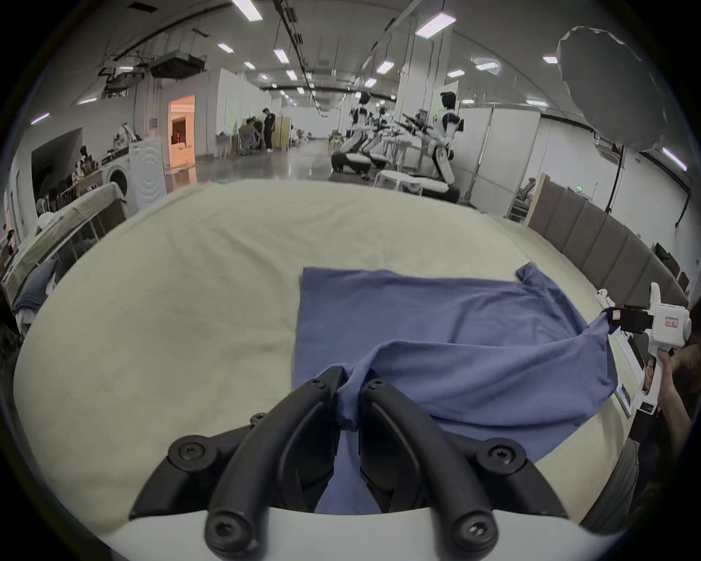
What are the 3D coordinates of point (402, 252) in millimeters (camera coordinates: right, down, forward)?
(102, -56, 398)

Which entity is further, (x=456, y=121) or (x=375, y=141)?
(x=375, y=141)

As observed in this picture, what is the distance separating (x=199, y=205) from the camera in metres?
0.506

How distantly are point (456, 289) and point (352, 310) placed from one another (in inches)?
7.43

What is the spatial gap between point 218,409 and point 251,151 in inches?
286.73

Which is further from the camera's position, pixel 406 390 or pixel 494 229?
pixel 494 229

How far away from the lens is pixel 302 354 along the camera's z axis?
0.654ft

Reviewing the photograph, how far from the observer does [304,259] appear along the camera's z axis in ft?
1.102

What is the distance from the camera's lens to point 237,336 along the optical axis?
203 millimetres

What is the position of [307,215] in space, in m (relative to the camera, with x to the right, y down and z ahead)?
(-0.106, -0.164, 0.492)

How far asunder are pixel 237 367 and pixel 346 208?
1.657 feet

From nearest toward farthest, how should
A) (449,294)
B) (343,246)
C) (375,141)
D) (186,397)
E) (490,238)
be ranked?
(186,397) → (449,294) → (343,246) → (490,238) → (375,141)

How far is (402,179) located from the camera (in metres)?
1.318

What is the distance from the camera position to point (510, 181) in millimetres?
2038

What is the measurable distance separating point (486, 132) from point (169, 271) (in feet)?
12.956

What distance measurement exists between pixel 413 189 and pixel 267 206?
3.784 feet

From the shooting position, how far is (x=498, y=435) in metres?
0.129

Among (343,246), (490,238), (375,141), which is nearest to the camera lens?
(343,246)

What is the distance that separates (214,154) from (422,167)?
614.2 centimetres

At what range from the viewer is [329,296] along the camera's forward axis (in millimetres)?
269

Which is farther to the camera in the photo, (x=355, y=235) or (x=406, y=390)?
(x=355, y=235)

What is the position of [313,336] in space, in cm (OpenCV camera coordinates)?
(-4.1, 6.0, 21.7)

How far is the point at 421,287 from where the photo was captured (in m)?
0.308
